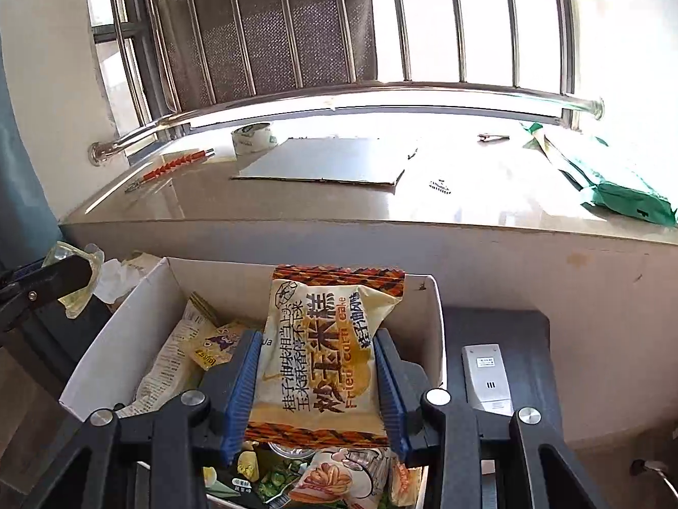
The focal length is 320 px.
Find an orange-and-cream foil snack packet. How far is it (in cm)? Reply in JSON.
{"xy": [316, 380], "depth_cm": 10.1}
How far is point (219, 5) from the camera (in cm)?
57.8
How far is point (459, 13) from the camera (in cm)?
45.8
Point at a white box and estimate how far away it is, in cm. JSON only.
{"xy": [106, 378], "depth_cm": 24.3}
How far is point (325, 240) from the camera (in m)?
0.36
